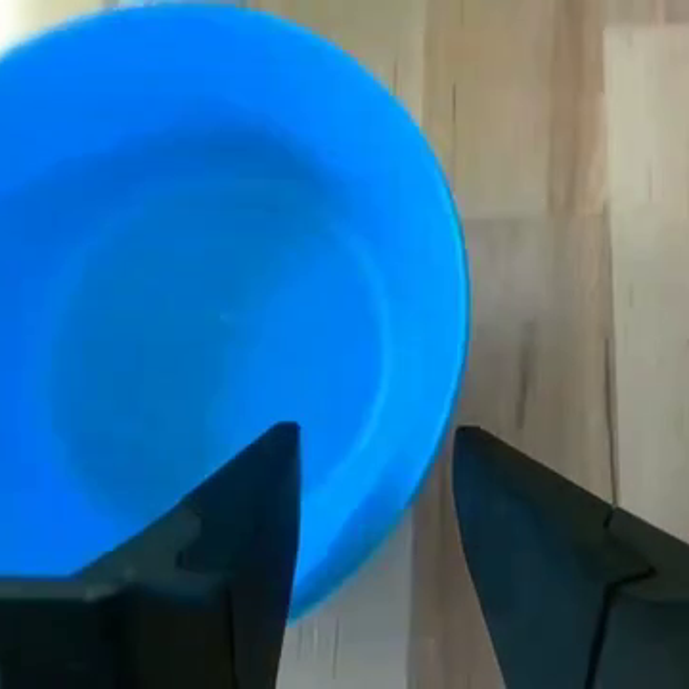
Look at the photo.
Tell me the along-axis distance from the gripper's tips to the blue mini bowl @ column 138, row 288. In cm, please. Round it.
6 cm.
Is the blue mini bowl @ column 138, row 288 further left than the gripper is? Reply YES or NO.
YES.
